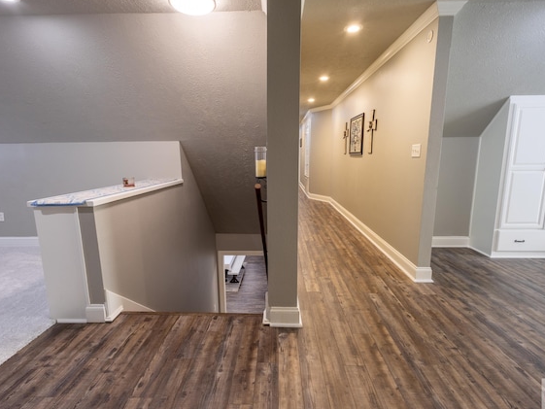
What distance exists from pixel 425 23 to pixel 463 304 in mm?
2336

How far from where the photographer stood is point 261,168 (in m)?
2.08

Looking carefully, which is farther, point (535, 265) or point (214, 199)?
point (214, 199)

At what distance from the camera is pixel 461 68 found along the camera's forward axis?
2.65m

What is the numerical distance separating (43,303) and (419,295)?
310 cm

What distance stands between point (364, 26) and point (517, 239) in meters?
2.91

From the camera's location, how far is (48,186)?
11.2 ft

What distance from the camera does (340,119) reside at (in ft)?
17.3

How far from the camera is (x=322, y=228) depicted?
4.33 meters

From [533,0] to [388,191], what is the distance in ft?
6.17

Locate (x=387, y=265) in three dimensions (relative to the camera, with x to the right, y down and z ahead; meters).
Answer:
(1.23, 0.66, 2.89)

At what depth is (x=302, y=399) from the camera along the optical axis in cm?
130

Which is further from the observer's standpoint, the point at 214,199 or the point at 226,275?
the point at 226,275

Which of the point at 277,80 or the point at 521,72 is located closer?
the point at 277,80

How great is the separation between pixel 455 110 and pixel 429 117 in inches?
42.7

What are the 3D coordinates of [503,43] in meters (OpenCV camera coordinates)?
(2.08, -1.45, 2.44)

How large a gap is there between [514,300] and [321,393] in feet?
6.48

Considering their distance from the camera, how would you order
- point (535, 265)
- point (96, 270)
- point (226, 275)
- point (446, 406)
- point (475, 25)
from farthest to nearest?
point (226, 275), point (535, 265), point (475, 25), point (96, 270), point (446, 406)

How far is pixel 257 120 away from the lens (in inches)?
117

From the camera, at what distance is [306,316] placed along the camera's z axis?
2.00 metres

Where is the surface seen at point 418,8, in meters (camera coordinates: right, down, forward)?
(1.16, -1.56, 2.14)

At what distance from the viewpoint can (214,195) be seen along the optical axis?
4.18 metres

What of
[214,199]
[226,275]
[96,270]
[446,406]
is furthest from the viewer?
[226,275]
